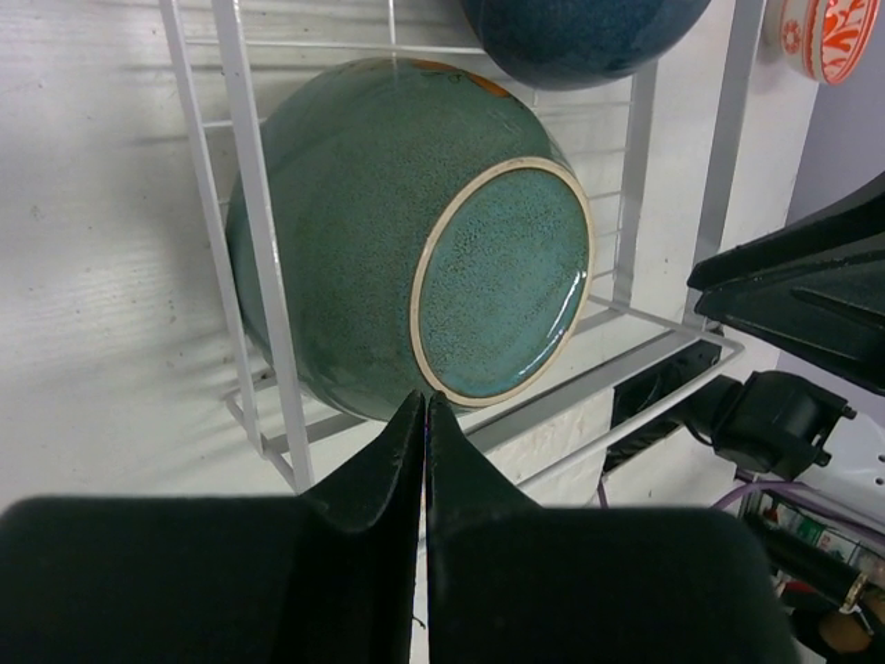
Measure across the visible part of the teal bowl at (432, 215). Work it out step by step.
Physical span ≈ 12.6 cm
Edge pixels: (409, 60), (459, 405)
Apparent span = √((459 - 409)² + (405 - 60)²) = 349 px
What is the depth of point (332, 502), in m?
0.078
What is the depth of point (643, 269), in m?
0.473
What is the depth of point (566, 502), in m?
0.508
